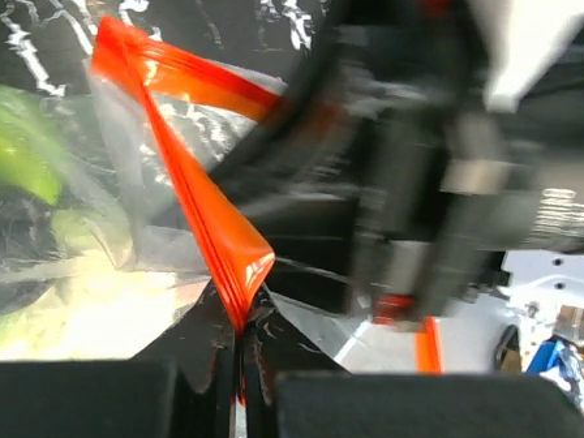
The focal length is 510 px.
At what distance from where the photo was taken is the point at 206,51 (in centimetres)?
37.1

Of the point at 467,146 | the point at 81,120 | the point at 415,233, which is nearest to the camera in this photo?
the point at 467,146

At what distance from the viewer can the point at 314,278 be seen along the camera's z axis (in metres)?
0.162

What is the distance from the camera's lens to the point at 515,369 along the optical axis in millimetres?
900

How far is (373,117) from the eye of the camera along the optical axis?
110 millimetres

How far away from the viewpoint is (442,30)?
0.371 feet

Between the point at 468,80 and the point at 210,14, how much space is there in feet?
0.990

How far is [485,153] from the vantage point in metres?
0.105

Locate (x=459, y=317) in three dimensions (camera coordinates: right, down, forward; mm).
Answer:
(236, 139, 742)

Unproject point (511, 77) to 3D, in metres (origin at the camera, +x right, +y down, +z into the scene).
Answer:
(0.047, -0.031, 0.113)

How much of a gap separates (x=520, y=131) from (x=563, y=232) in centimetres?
3.1

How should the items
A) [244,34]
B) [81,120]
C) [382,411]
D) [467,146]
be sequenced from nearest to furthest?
1. [382,411]
2. [467,146]
3. [81,120]
4. [244,34]

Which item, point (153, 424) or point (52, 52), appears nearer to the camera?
point (153, 424)

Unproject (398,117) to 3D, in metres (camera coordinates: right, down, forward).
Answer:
(0.022, -0.021, 0.107)

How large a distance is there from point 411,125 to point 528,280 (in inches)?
14.30

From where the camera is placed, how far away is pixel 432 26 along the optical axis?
0.113 meters

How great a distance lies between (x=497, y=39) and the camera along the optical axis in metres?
0.107

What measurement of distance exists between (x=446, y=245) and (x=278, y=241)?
50 millimetres

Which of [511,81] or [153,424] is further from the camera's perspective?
[511,81]

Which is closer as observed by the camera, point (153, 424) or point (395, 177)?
point (153, 424)

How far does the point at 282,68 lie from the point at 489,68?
334 millimetres

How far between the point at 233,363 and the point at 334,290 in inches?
3.41

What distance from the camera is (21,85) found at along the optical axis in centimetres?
28.4
